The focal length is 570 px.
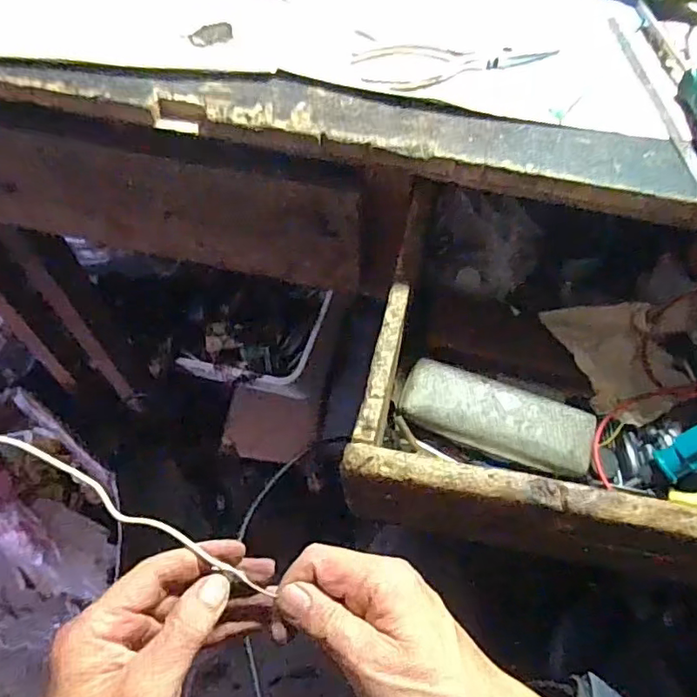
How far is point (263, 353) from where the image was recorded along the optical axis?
2.898ft

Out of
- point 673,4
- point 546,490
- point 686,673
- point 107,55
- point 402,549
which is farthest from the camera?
point 402,549

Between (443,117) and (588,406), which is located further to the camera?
(588,406)

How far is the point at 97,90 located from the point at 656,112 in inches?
15.33

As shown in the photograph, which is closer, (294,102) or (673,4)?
(294,102)

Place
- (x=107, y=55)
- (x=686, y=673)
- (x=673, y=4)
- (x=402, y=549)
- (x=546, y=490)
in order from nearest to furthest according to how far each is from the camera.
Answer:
(x=546, y=490) → (x=107, y=55) → (x=673, y=4) → (x=686, y=673) → (x=402, y=549)

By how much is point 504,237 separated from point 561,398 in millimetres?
144

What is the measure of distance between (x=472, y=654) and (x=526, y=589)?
0.62m

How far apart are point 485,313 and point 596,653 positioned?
1.909 feet

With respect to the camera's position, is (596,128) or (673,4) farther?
(673,4)

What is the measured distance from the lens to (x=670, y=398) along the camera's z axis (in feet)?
1.49

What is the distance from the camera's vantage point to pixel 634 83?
0.40 m

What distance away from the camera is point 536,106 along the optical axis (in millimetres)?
387

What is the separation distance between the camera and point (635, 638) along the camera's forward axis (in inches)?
28.99

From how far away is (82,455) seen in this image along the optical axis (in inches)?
37.72

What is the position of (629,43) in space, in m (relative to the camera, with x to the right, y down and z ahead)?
(0.220, -0.238, 0.428)

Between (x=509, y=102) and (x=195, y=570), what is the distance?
0.36 metres

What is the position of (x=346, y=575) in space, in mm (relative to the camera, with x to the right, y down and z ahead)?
(0, 120, 303)

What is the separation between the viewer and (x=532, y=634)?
0.83 m

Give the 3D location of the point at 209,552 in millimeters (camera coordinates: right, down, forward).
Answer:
(-75, 111, 319)

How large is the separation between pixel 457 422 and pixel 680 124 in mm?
265

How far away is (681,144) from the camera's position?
1.222 ft

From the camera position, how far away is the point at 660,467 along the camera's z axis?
41.3cm
